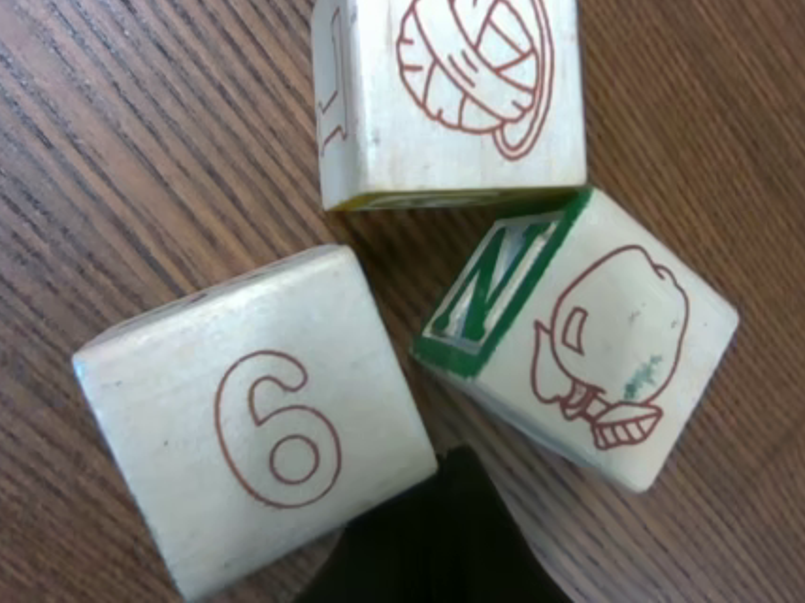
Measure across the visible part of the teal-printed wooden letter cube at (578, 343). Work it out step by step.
Actual span ≈ 3.0 cm
Edge pixels: (521, 429), (650, 236)
Span in pixels = √((650 - 521)² + (429 - 236)²) = 232 px
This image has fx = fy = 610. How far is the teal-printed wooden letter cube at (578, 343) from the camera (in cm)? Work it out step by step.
Distance from the camera = focal length × actual span / span in pixels = 610 × 3.0 / 232 = 7.9 cm
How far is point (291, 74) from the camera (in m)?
0.094
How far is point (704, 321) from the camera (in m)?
0.083
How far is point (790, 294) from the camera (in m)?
0.127
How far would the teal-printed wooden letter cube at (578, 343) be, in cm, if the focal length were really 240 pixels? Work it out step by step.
Distance from the camera = focal length × actual span / span in pixels = 240 × 3.0 / 232 = 3.1 cm
